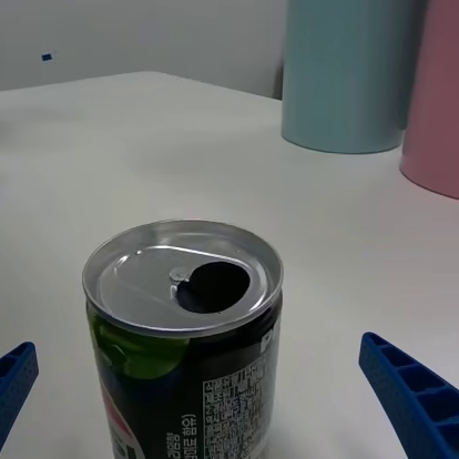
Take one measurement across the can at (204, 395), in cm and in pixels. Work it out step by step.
True span: about 4.7 cm
Endpoints: (102, 395), (273, 395)
Span in the image = 273 - 102 = 171 px
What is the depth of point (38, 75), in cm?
138.2
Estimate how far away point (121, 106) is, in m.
0.73
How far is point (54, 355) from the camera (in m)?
0.23
